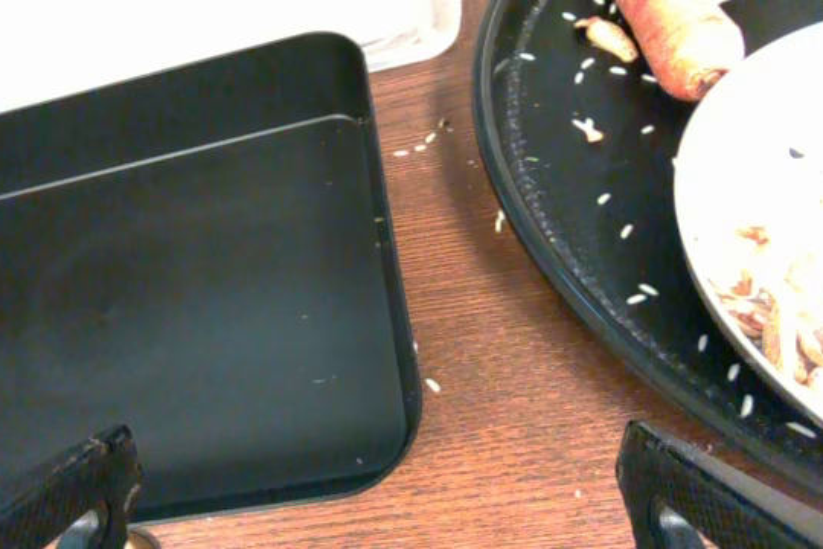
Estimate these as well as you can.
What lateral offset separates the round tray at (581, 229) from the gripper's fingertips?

7.8 cm right

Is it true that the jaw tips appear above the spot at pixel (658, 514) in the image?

yes

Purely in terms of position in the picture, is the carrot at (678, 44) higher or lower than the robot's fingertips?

higher

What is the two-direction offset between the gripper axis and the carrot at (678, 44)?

11.7 cm right and 6.9 cm up

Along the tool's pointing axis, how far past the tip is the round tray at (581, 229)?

10.8 cm

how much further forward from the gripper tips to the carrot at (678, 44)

14.2 cm

